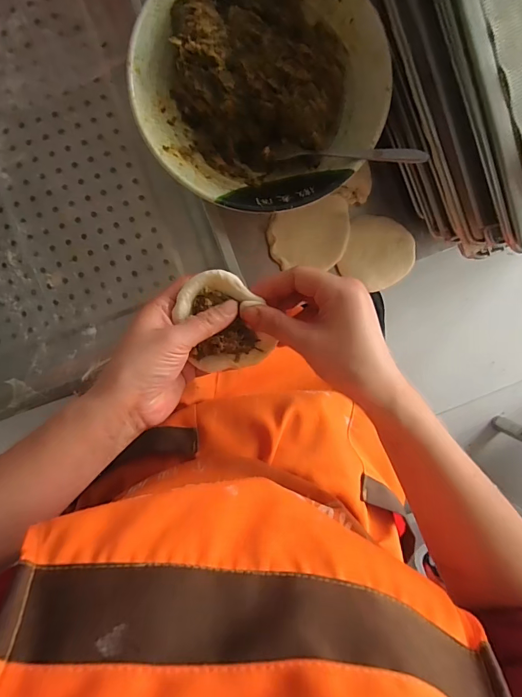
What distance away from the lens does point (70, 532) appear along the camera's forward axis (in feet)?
0.713

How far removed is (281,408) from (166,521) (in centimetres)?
19.5

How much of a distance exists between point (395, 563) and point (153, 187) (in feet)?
1.223

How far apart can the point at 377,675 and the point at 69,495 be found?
210 millimetres

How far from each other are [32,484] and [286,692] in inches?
7.43

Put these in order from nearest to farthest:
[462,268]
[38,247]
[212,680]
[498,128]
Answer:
[212,680] → [498,128] → [38,247] → [462,268]

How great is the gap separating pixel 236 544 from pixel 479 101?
1.120ft

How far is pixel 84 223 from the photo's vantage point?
0.386 meters

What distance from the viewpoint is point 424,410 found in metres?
0.289

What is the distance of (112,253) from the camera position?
0.393 meters

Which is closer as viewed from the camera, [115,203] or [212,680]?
[212,680]

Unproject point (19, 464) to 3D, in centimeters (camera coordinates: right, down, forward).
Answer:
(-15.8, 7.5, 25.8)

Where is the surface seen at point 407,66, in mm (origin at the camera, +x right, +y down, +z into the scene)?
(126, -245, 335)

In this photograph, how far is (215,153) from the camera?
0.361 meters

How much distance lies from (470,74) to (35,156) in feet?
1.278

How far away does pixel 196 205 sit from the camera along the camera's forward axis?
381 millimetres

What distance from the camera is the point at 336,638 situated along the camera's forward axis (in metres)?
0.180

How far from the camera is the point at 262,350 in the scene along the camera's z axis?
0.318m

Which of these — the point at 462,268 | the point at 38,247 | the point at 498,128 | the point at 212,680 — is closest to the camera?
the point at 212,680

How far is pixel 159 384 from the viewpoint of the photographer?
0.907ft

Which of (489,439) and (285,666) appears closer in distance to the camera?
(285,666)

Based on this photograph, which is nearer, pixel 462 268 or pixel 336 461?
pixel 336 461

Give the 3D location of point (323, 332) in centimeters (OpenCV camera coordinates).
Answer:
(4.3, -1.2, 27.6)
